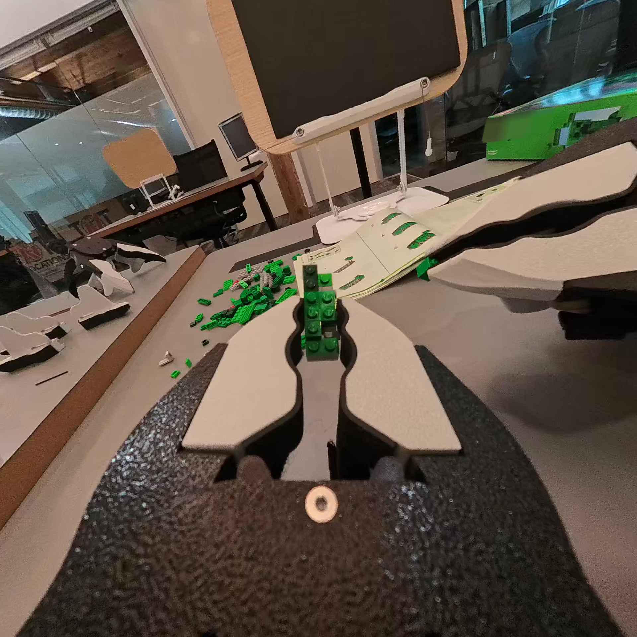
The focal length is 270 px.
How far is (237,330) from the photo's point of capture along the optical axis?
330 millimetres

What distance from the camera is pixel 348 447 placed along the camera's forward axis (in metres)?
0.075

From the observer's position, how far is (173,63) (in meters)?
2.877

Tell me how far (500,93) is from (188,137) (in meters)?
3.420

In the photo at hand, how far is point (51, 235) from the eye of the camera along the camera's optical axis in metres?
2.758

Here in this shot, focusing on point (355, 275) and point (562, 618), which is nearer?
point (562, 618)

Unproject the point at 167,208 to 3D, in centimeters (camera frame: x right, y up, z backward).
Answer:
(-89.0, 64.9, -157.7)

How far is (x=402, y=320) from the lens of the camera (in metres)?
0.250

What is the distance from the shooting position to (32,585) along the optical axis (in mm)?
163

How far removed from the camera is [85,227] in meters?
3.851

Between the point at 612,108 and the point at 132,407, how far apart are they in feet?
2.264

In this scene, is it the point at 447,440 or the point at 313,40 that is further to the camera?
the point at 313,40

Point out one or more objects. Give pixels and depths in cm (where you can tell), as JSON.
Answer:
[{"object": "brick", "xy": [424, 268], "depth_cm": 15.1}, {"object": "green box", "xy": [551, 131]}, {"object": "grey table", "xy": [448, 362]}, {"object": "partly built green lego assembly", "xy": [318, 330], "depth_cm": 12.6}, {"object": "open instruction booklet", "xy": [372, 255], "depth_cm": 35.5}]

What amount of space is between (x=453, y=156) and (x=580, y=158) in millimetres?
3292

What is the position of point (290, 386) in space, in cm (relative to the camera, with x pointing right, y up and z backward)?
(-0.8, -2.0, -7.9)

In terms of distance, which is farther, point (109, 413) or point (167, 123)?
point (167, 123)

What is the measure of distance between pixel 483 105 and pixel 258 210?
9.168ft

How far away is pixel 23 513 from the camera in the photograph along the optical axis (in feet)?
0.684
